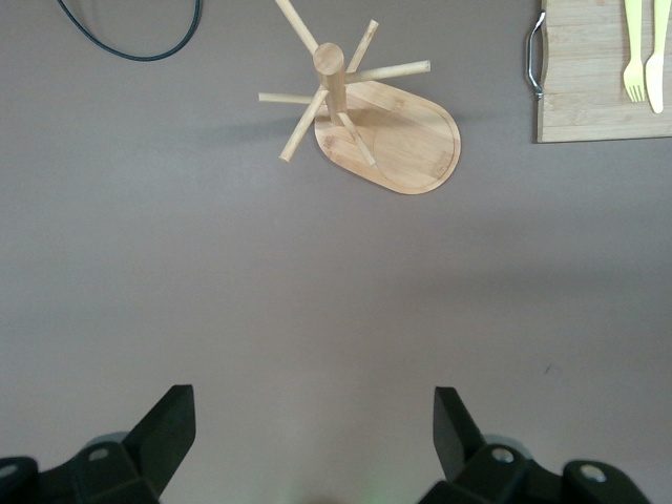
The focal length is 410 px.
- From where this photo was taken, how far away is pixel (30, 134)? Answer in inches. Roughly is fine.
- About 24 in.
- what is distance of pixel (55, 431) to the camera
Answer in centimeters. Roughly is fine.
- About 70 cm.
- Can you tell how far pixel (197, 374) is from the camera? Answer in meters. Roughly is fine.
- About 0.68 m.
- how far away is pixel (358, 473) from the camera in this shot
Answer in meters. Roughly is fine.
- About 0.70 m.
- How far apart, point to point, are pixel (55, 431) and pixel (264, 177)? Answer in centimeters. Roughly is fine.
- About 57 cm.
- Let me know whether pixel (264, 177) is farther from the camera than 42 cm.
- Yes.
